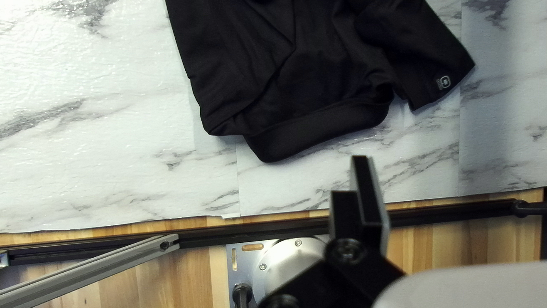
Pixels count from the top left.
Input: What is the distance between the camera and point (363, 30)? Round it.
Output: 53cm
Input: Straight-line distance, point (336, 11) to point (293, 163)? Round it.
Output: 19cm
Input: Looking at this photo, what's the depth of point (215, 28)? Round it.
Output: 51cm
